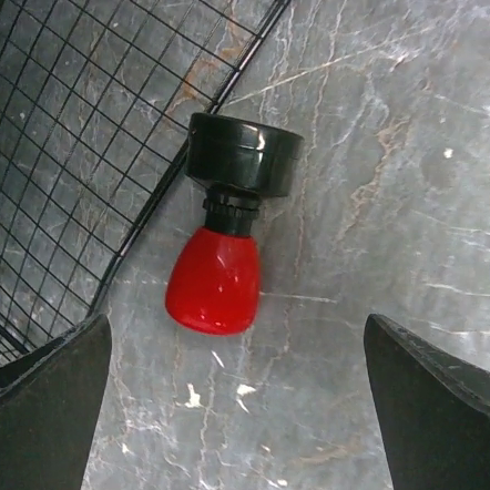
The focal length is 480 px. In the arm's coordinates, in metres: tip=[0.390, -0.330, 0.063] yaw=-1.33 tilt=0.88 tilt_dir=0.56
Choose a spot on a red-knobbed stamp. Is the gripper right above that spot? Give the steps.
Red-knobbed stamp: at (215, 278)
Going straight down, the gripper lands at: (281, 306)
Offset right in the image ≈ -0.016 m
Offset up in the image ≈ 0.013 m
Image right, in the arm's axes = (cos(yaw), sin(yaw)) = (cos(-1.33), sin(-1.33)) = (0.238, -0.971)
Image up, in the arm's axes = (-sin(yaw), cos(yaw)) = (0.971, 0.238)
Move = offset right * image right + offset up * image up = -0.016 * (0.238, -0.971) + 0.013 * (0.971, 0.238) = (0.009, 0.019) m
Goal = tip + move = (0.390, -0.330) + (0.009, 0.019) = (0.399, -0.311) m
Distance to move = sqrt(0.009^2 + 0.019^2) = 0.021 m
Lined up (within 0.02 m)? 0.021 >= 0.02, so no
